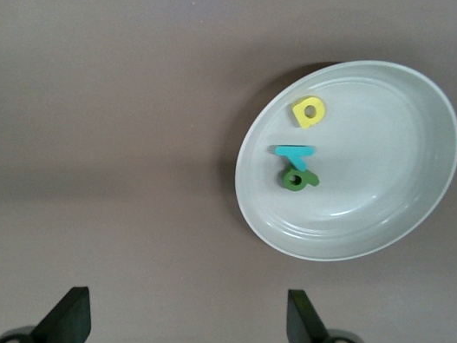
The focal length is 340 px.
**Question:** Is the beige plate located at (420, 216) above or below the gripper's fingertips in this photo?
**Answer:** Above.

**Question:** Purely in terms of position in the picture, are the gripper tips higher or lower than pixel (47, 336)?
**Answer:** Higher.

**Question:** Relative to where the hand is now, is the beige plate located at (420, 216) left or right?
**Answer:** Right.

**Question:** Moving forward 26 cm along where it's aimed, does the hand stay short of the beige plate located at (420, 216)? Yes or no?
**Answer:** No.

